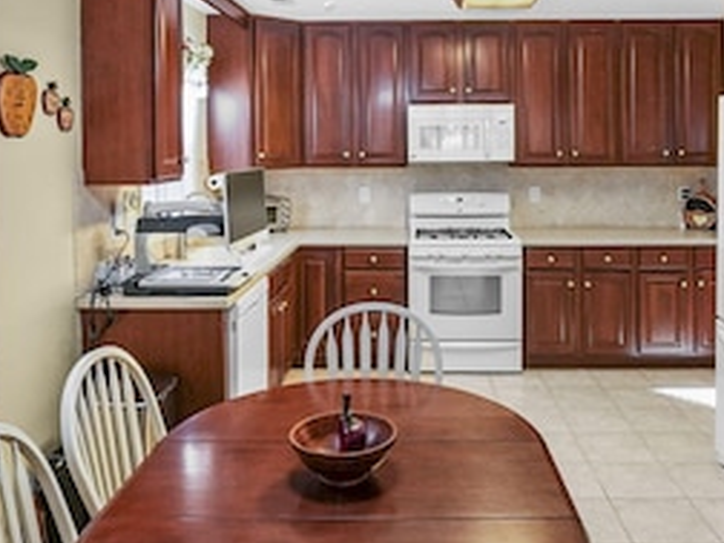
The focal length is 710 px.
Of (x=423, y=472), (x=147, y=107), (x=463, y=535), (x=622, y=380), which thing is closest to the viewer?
(x=463, y=535)

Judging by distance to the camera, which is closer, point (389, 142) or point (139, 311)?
point (139, 311)

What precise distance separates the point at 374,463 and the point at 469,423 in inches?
18.0

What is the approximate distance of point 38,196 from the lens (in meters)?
2.72

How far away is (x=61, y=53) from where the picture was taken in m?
2.81

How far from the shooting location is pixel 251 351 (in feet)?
11.7

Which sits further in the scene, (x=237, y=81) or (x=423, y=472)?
(x=237, y=81)

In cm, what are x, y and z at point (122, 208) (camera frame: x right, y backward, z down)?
(-114, -345, -33)

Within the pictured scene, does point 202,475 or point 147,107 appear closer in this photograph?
point 202,475

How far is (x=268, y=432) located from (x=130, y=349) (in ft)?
4.38

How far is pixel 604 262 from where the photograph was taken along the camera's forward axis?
4697 mm

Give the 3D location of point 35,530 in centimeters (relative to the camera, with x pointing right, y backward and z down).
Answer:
(-68, -163, 52)

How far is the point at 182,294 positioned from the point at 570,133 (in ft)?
9.98

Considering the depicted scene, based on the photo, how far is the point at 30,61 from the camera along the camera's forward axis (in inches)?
98.1

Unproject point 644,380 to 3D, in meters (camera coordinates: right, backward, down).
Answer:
(1.81, -4.60, 0.65)

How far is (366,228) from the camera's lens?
215 inches

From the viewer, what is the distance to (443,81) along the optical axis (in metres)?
4.89

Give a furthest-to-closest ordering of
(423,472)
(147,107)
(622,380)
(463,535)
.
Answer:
(622,380)
(147,107)
(423,472)
(463,535)

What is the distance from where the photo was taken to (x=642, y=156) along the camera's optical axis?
483cm

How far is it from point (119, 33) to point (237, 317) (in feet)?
4.36

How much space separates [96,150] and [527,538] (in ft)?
7.82

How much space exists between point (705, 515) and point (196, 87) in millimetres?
3755

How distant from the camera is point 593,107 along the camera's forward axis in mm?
4819
